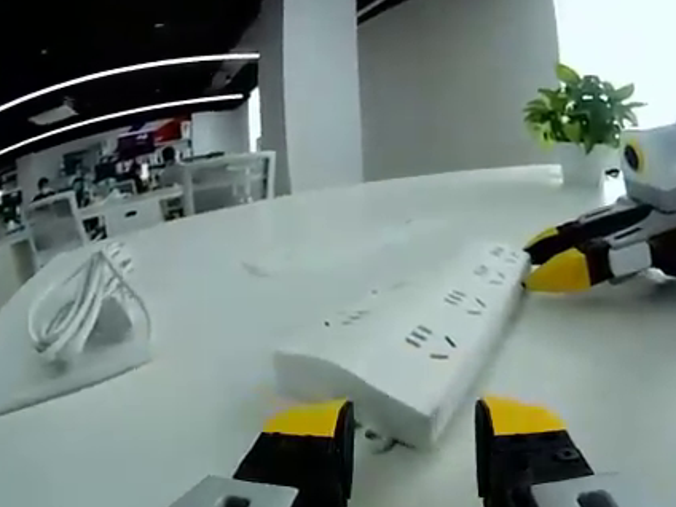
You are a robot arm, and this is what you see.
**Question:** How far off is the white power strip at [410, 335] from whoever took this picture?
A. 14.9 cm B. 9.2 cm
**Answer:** A

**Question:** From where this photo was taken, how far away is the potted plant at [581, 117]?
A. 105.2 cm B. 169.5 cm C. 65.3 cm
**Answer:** C

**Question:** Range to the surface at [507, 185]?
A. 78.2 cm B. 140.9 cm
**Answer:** A

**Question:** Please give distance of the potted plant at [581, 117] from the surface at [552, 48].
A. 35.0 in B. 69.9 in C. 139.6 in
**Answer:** B

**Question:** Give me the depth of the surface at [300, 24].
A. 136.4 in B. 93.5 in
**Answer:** B

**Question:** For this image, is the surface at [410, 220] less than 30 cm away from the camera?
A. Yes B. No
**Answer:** B

